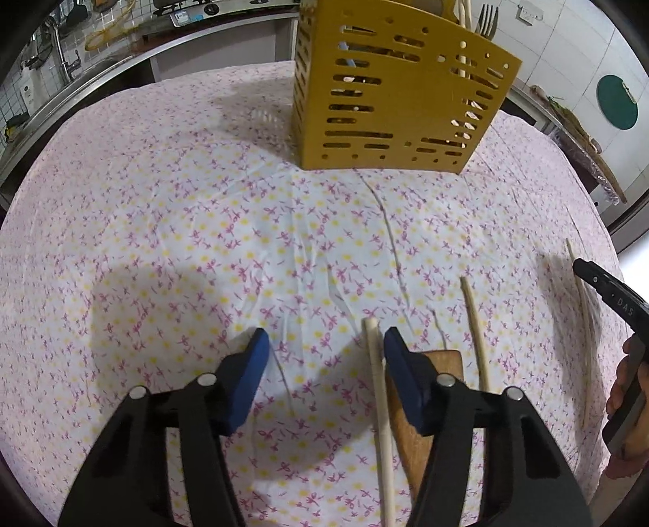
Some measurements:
Operator: Estimate the real-world distance between the pale chopstick at (379, 405) and the surface at (142, 344). If it isn't there, say can't see it.
Robot: 13.3 cm
Operator: Could you work out the distance between the surface at (175, 339) and the surface at (320, 227)?
Robot: 10.7 cm
Operator: Is a yellow slotted utensil caddy in the frame? Return a boolean.
Robot: True
Operator: What's the range from the camera to the surface at (122, 259)?
Robot: 12.4 cm
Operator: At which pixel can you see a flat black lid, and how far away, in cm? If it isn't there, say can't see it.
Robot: can't see it
